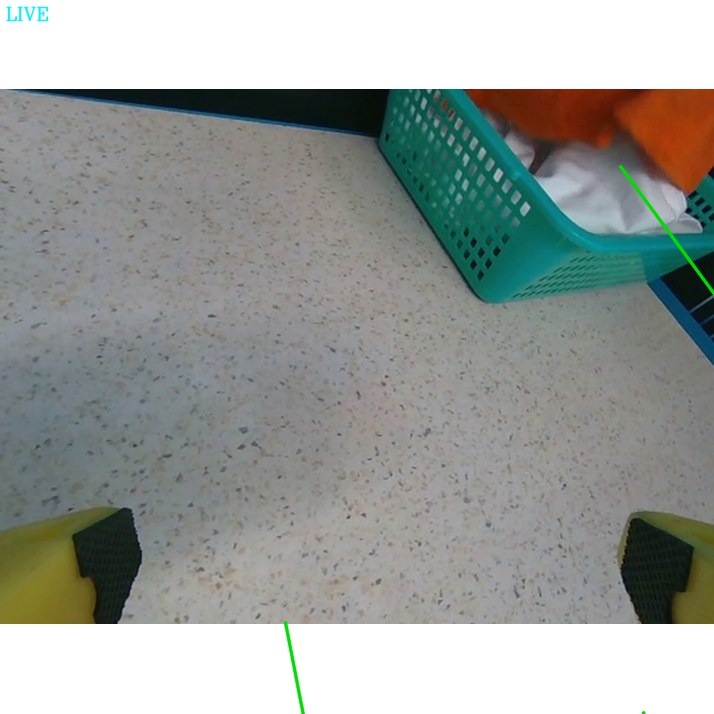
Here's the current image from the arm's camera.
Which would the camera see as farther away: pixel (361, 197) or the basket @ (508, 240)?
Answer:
pixel (361, 197)
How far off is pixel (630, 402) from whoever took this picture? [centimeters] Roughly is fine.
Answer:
40 cm
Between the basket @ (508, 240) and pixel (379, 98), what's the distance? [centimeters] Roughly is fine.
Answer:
22 cm
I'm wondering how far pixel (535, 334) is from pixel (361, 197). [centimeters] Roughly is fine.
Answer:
18 cm
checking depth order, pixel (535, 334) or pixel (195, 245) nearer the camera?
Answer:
pixel (195, 245)
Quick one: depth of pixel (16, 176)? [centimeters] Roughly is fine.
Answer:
27 cm
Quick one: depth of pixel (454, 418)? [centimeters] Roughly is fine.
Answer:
31 cm
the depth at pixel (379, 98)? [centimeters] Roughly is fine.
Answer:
46 cm
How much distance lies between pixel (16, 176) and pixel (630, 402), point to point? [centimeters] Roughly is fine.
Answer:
45 cm
